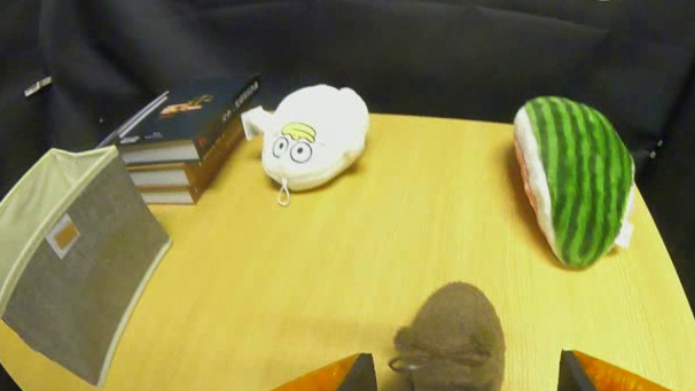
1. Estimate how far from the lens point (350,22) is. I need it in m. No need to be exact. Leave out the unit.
0.73
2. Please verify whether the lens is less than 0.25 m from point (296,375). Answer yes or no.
No
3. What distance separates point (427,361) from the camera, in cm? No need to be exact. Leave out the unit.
25
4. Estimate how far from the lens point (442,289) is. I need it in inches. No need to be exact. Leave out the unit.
13
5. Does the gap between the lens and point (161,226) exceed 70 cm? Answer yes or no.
No
